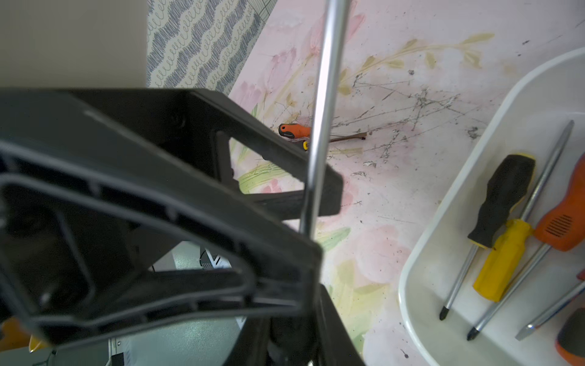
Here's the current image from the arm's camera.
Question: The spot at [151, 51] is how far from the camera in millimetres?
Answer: Roughly 467 mm.

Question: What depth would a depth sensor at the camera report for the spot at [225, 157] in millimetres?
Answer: 106 mm from the camera.

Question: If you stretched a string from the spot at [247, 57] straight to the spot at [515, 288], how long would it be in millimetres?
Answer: The distance is about 635 mm.

